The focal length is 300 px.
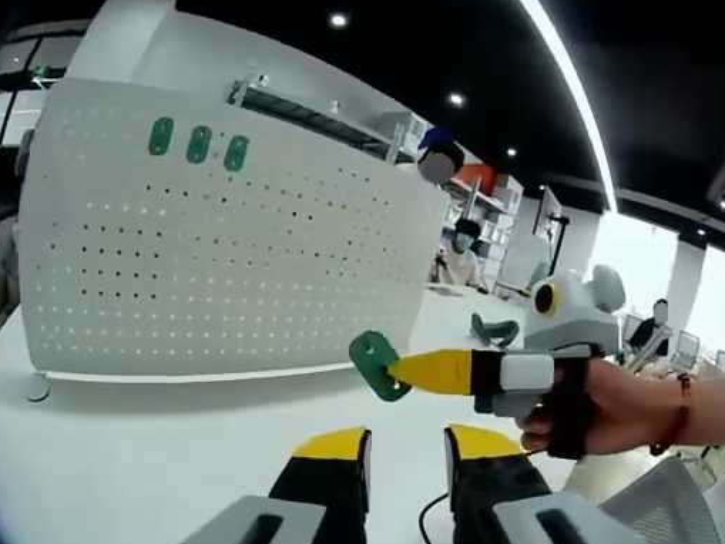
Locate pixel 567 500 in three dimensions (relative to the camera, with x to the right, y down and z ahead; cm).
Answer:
(4.9, 5.7, 4.5)

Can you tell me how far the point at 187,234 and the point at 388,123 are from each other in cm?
309.6

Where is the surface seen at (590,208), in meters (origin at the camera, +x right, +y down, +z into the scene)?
(4.309, -1.306, 4.483)

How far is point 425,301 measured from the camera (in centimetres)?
129.7

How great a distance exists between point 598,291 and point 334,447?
0.682 ft

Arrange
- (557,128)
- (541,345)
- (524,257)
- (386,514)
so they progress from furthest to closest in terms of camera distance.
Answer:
(524,257) > (557,128) > (386,514) > (541,345)

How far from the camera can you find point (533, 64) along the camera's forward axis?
2.03 m

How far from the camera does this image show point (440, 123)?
150.23 inches

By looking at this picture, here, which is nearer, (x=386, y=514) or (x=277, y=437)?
(x=386, y=514)

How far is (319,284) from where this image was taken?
465mm

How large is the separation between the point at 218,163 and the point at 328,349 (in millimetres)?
348

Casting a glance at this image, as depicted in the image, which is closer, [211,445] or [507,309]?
[211,445]

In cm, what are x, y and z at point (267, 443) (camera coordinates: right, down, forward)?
(-12.0, 20.0, 30.4)

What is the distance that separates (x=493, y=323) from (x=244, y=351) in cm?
79.2

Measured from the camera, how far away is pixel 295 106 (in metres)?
2.10

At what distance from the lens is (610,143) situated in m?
2.58

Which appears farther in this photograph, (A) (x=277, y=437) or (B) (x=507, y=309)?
(B) (x=507, y=309)

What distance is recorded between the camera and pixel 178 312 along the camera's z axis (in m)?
0.34

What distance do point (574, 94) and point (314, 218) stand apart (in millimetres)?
2553

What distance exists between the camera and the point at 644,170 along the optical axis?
262.2 cm

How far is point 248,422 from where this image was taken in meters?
0.33

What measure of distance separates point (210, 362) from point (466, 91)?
147.19 inches

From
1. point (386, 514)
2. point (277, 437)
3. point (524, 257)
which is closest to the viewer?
point (386, 514)
